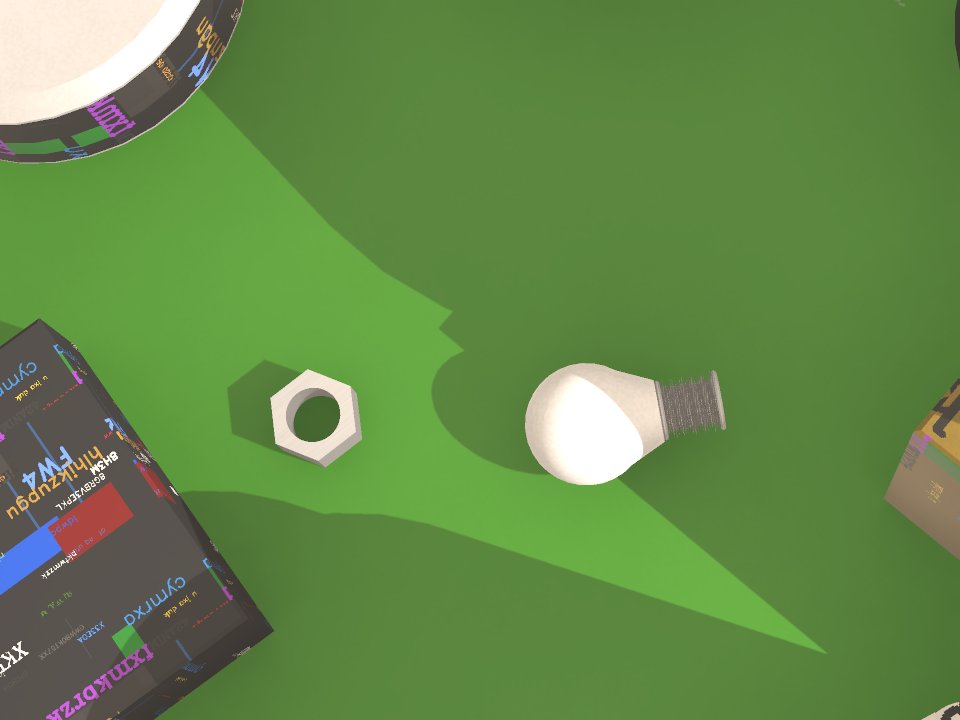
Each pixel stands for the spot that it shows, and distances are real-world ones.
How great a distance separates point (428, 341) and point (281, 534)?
48 mm

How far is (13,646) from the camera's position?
1.426 feet

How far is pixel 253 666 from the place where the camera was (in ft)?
1.499

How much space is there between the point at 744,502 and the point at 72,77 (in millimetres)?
154

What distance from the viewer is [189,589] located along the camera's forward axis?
0.433 m

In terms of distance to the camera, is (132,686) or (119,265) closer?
(132,686)

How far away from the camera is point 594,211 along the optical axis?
0.468 meters

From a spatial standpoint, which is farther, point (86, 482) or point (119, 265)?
point (119, 265)

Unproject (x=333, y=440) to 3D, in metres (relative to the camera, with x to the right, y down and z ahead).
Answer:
(-0.029, 0.016, 0.456)

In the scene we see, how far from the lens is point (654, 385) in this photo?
44.4cm

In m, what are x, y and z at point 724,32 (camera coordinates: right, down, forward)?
(0.050, -0.067, 0.473)

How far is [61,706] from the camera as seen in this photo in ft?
1.416

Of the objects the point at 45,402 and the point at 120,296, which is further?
the point at 120,296

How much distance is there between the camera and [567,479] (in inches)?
17.48

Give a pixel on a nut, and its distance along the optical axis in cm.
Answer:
[297, 396], 46.0 cm

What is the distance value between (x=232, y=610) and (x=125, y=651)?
0.070 ft

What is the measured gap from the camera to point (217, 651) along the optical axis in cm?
44.0

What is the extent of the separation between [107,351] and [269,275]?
0.119 feet
